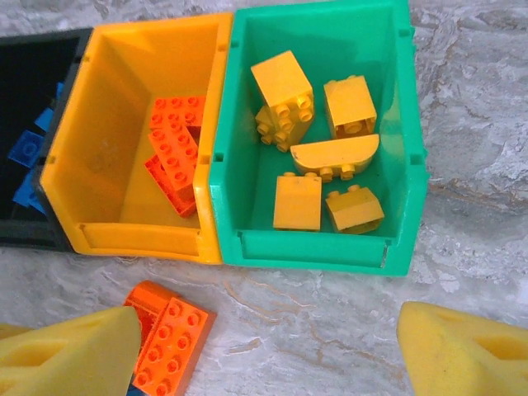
Prompt: How far is the orange bin at 141,238 displaced sideways from the gripper fingers in centimeters? Round it. Count right as positive.
Response: -9

Prompt: Given the gripper's current pointing direction, how far ahead of the fingertips is the orange bin at 141,238 in centimeters? Round it.
Response: 13

